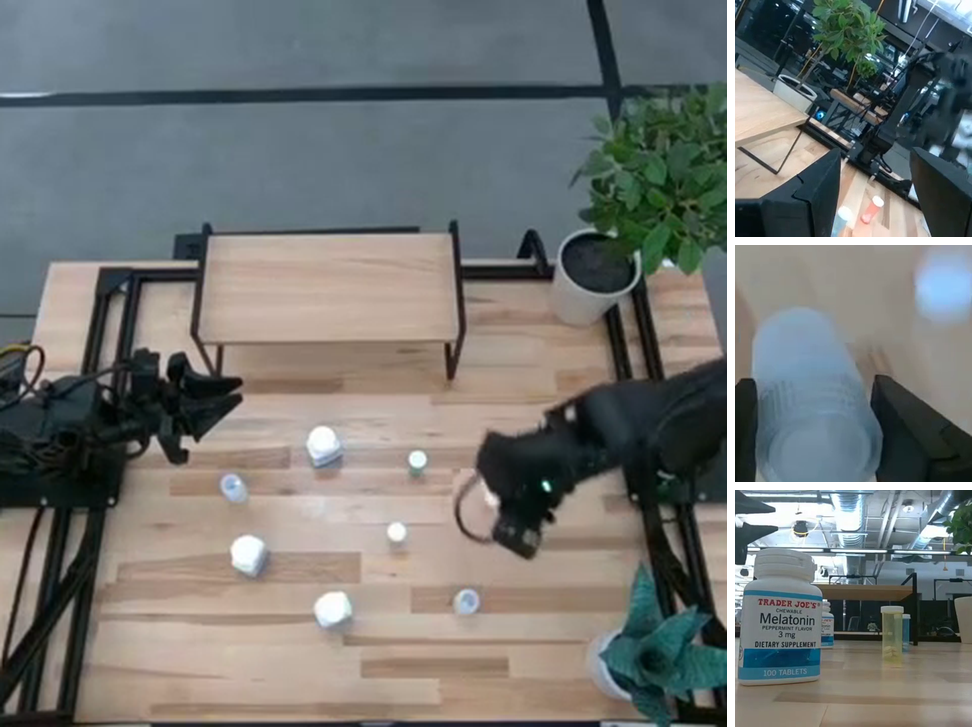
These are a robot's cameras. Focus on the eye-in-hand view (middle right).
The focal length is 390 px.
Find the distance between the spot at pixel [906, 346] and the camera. 26.7 cm
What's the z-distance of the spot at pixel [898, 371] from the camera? 27.3 cm
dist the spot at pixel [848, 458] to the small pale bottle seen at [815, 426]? 1.0 cm
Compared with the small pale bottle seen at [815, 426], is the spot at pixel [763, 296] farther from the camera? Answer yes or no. yes
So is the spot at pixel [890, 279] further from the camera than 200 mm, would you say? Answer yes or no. yes
